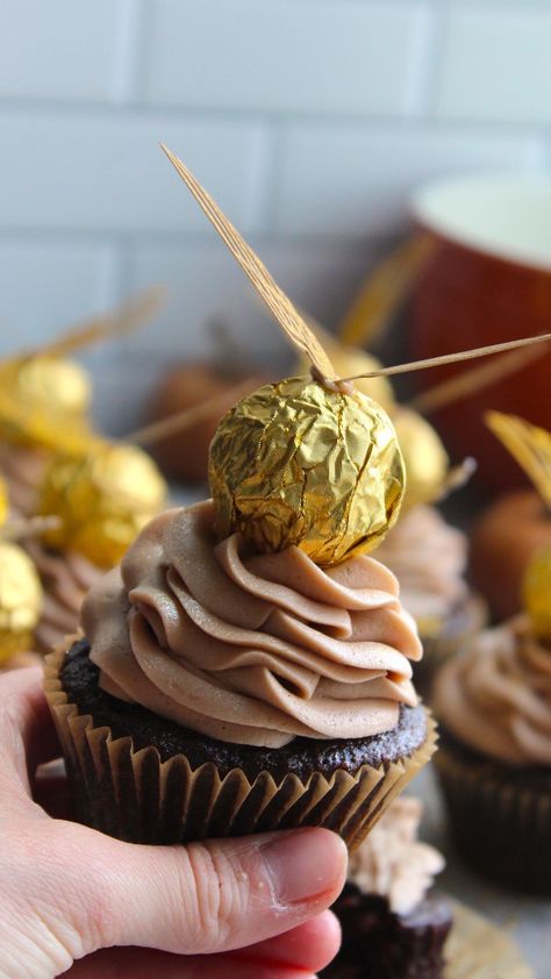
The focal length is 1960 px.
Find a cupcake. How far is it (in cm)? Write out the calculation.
Position in the image: (252, 640)
Edges: (172, 842), (353, 395)
Size in the image = sqrt((353 - 172)^2 + (842 - 395)^2) = 482 px
Actual size: about 8.4 cm
Distance from the camera = focal length * actual size / size in the image = 1960 * 8.4 / 482 = 34.2 cm
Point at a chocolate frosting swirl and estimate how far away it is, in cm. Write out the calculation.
Position in the image: (250, 636)
Edges: (85, 601), (410, 671)
Size in the image = sqrt((410 - 85)^2 + (671 - 601)^2) = 332 px
Actual size: about 5.8 cm
Distance from the camera = focal length * actual size / size in the image = 1960 * 5.8 / 332 = 34.2 cm
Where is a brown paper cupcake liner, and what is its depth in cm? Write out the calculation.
Position in the image: (201, 791)
Edges: (69, 766), (386, 805)
Size in the image = sqrt((386 - 69)^2 + (805 - 766)^2) = 319 px
Actual size: about 5.7 cm
Distance from the camera = focal length * actual size / size in the image = 1960 * 5.7 / 319 = 35.0 cm
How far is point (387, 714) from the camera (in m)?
0.348
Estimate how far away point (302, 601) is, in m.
0.342
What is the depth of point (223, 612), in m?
0.341
